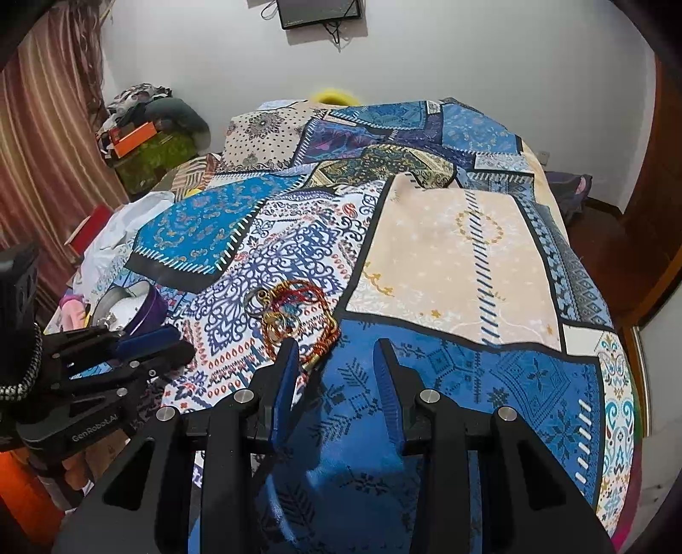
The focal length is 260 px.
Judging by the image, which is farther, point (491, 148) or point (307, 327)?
point (491, 148)

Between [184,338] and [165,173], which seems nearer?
[184,338]

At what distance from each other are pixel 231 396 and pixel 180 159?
6.093 feet

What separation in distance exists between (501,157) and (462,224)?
1.158 feet

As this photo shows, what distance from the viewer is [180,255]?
31.1 centimetres

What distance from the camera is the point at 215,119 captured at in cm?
137.4

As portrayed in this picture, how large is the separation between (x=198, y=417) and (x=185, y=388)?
10.1 cm

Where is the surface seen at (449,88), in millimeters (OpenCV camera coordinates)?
(602, -992, 978)

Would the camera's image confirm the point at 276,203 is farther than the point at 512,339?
Yes

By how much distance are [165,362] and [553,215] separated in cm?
58.3

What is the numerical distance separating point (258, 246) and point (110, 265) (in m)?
0.32

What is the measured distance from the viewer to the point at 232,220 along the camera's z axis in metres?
0.32

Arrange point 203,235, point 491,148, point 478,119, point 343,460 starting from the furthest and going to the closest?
point 478,119 → point 491,148 → point 203,235 → point 343,460

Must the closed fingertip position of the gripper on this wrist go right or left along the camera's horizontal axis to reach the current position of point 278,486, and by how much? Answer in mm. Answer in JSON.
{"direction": "left", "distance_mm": 25}

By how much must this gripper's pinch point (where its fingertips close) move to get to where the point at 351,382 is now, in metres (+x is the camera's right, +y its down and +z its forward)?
(0.009, 0.017, 0.003)

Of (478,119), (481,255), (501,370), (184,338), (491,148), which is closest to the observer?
(501,370)

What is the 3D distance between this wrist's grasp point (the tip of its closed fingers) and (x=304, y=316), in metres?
0.05

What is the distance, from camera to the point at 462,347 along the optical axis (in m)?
0.15

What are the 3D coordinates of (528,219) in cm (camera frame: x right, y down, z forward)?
(22.4, -7.1, 23.4)

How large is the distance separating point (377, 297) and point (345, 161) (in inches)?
12.89

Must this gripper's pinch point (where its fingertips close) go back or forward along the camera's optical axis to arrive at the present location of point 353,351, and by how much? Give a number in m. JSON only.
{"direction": "forward", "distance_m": 0.019}

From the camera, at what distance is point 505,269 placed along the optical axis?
195 millimetres

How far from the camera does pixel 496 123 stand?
1.622 feet

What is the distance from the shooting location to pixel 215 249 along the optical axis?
29.9 cm

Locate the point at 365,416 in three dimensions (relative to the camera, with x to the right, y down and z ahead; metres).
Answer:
(0.016, 0.066, 0.116)

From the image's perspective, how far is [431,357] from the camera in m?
0.14

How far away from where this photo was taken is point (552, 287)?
168mm
